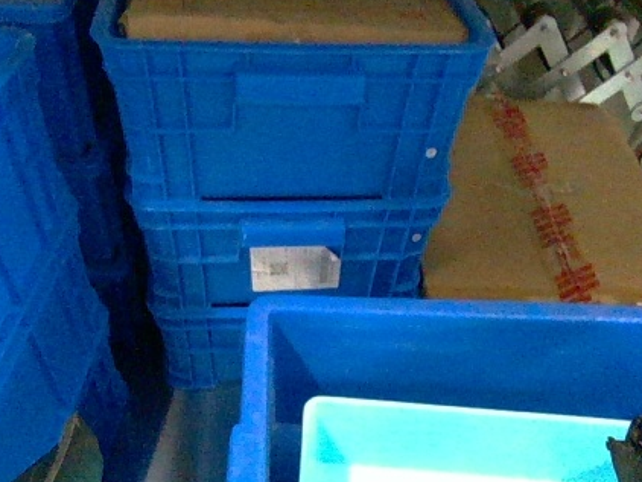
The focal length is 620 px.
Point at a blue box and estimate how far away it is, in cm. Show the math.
Position in the image: (227, 120)
Opposite edges: (105, 64), (468, 93)
Apparent size = √((468 - 105)² + (93 - 64)²) = 364 px
Physical size ≈ 29.7 cm
Distance = focal length · physical size / apparent size = 620 · 29.7 / 364 = 50.6 cm
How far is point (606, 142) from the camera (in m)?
0.951
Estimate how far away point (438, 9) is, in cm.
54.2
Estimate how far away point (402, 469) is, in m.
0.564
